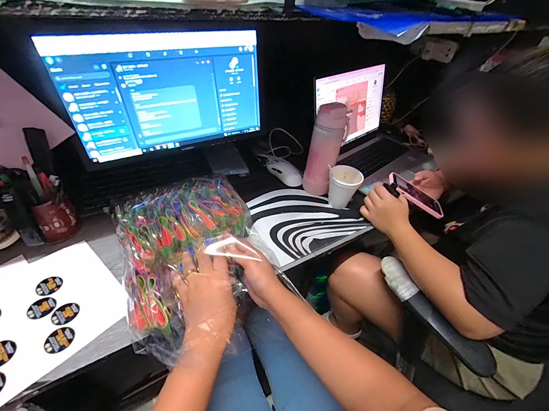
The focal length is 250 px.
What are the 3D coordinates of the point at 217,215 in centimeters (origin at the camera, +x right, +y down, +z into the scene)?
(-11.1, 1.9, 49.2)

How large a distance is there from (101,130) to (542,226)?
82.9 centimetres

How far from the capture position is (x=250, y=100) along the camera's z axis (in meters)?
0.660

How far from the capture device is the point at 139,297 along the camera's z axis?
374 mm

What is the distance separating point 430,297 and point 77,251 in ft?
2.291

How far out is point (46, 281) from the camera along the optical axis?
442 millimetres

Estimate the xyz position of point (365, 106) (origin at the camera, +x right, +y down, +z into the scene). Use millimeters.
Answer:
(307, -334, 850)

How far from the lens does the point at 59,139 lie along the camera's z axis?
1.637ft

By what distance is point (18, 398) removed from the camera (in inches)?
13.05

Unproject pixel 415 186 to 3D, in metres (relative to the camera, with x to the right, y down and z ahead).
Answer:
(0.372, -0.049, 0.666)

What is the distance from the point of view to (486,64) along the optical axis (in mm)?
765

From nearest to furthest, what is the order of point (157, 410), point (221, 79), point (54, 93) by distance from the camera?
point (157, 410) < point (54, 93) < point (221, 79)

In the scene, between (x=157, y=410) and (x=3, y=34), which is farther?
(x=3, y=34)

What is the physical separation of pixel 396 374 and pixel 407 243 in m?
0.276

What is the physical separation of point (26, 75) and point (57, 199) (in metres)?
0.218

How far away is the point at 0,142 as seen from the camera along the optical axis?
0.448m

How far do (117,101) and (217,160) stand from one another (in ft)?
0.872

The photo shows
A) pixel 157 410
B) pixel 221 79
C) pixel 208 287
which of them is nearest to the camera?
pixel 157 410

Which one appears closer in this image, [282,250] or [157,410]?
[157,410]

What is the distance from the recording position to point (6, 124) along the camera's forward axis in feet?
1.460

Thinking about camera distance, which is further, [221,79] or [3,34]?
[221,79]

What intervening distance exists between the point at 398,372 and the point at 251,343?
12.01 inches

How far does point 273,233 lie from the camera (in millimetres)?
562
